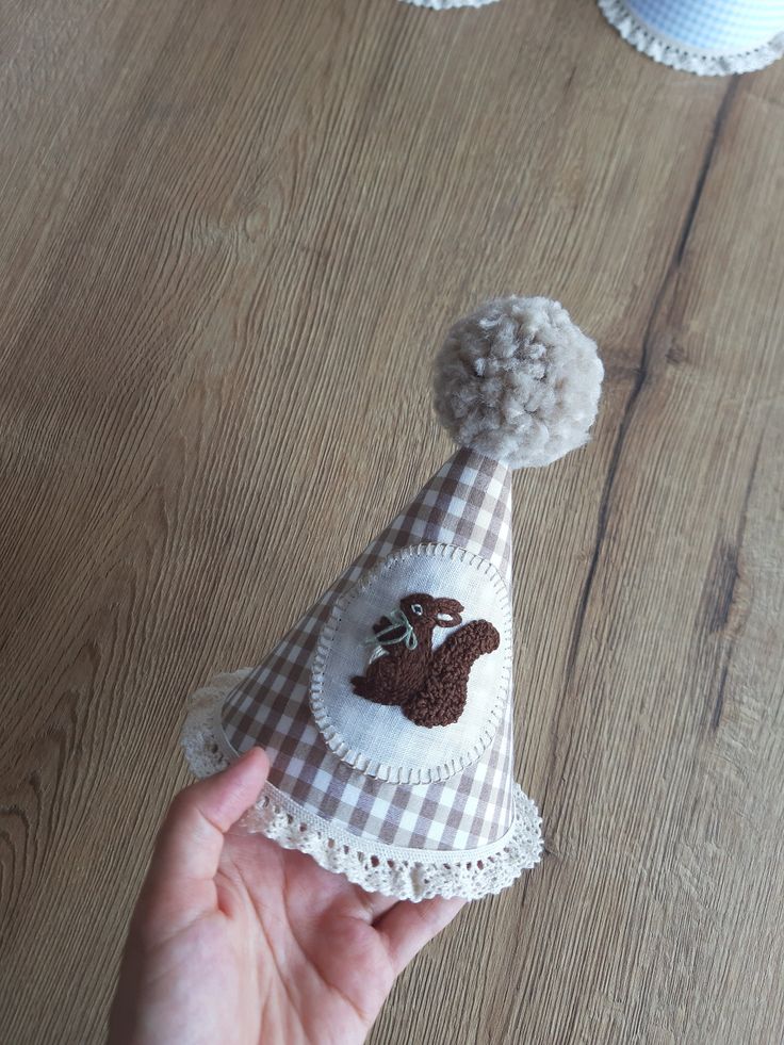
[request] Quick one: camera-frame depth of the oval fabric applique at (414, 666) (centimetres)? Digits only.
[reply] 42.8
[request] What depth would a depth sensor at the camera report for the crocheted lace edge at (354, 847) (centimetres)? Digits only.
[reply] 43.6
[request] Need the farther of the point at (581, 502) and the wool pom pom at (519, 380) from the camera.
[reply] point at (581, 502)
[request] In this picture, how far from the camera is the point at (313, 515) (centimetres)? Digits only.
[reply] 58.3
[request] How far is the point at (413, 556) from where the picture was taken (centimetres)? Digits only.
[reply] 43.9
